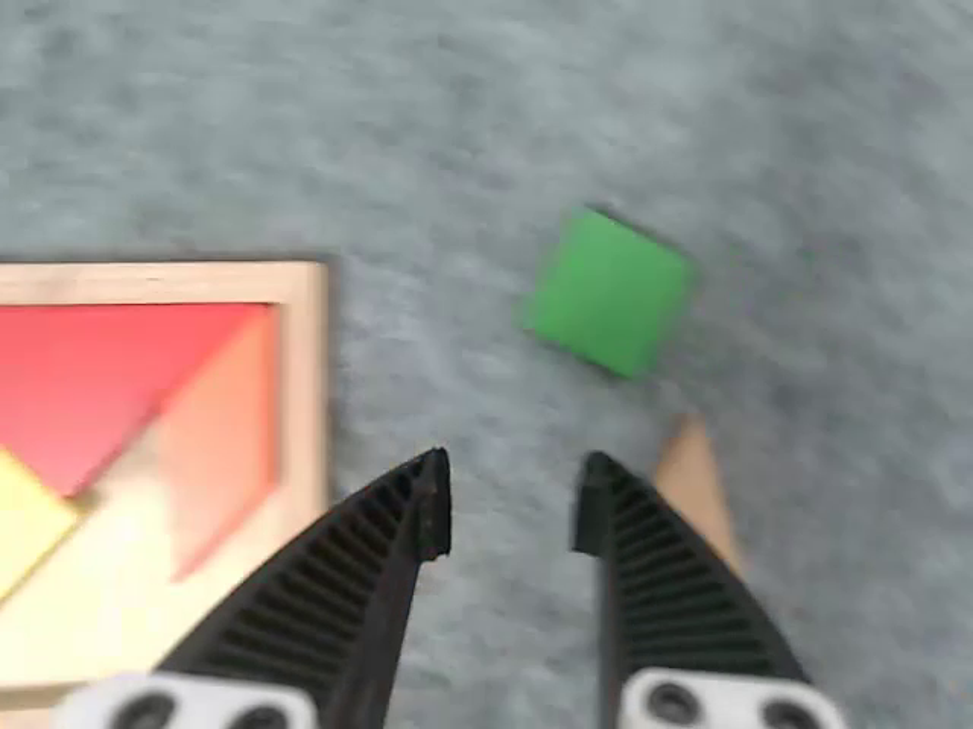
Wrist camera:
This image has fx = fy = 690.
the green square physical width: 4 cm
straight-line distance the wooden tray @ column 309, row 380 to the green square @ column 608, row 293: 8 cm
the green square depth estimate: 19 cm
